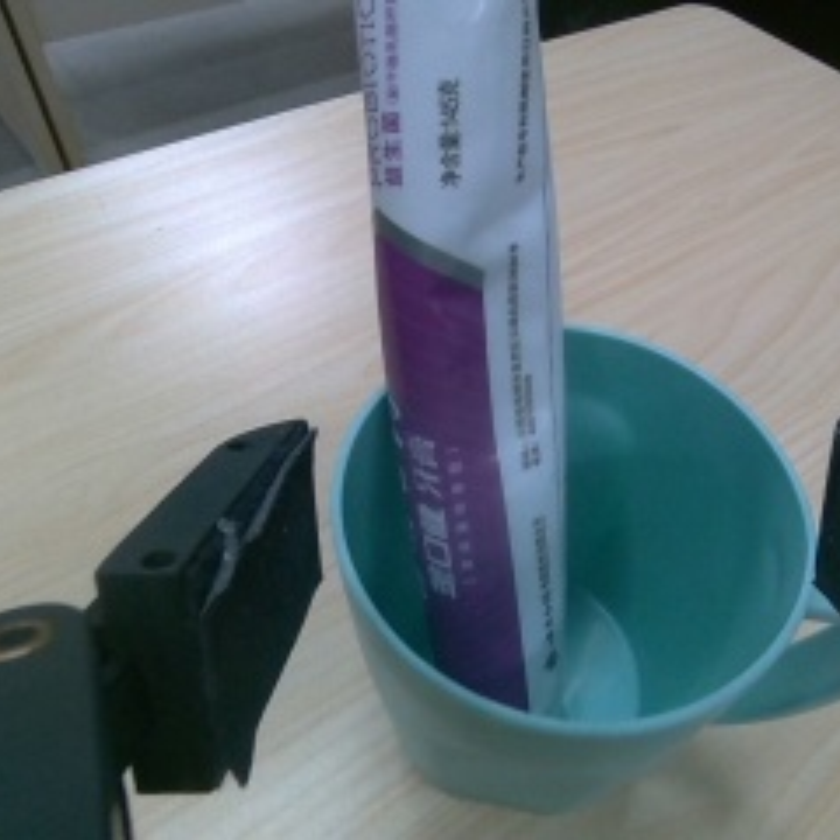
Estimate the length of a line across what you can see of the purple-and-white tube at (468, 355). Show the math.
Actual span ≈ 3.3 cm
Edges: (386, 362), (560, 348)
Span in the image = √((560 − 386)² + (362 − 348)²) = 175 px
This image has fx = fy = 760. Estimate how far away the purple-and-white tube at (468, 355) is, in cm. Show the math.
Depth = focal length × actual span / span in the image = 760 × 3.3 / 175 = 14.3 cm
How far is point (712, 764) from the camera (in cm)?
20.8
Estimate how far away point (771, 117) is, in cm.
43.0
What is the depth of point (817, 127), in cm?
42.8
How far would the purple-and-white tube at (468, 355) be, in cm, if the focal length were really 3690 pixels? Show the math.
Depth = focal length × actual span / span in the image = 3690 × 3.3 / 175 = 69.6 cm
